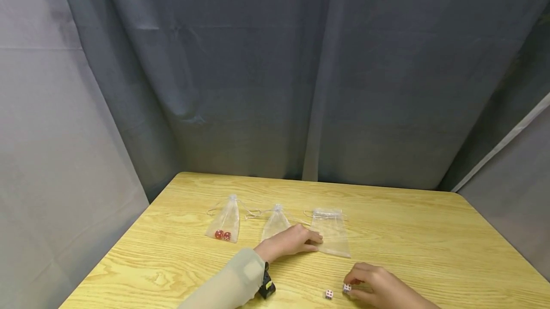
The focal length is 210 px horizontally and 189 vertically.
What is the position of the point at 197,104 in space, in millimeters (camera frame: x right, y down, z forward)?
(-203, -156, 602)

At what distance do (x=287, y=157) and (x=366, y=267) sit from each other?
1.327ft

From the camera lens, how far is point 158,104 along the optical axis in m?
0.614

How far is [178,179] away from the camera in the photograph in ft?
2.561

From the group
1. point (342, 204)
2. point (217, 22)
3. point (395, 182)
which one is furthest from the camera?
point (395, 182)

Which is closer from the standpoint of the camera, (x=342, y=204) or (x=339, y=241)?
(x=339, y=241)

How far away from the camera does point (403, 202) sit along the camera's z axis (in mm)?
655

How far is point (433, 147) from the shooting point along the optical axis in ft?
2.087

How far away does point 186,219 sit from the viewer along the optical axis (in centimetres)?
61.4

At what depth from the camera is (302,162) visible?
77.2 centimetres

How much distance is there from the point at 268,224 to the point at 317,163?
285 millimetres

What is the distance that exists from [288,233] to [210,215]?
0.267m

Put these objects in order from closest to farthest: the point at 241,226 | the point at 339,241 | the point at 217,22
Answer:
the point at 217,22
the point at 339,241
the point at 241,226

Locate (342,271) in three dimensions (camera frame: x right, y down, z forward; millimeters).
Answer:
(165, 289, 464)

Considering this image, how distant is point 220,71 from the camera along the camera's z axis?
1.762 ft

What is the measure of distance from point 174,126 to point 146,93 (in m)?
0.128

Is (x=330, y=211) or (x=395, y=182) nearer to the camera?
(x=330, y=211)

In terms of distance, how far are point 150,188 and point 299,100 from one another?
57.5 centimetres

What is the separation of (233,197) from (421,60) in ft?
1.988

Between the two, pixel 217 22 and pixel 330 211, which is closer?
pixel 217 22

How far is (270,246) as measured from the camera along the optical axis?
0.437 metres

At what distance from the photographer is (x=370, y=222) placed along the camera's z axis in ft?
1.919

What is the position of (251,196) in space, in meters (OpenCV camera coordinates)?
(-0.053, 0.156, 0.689)
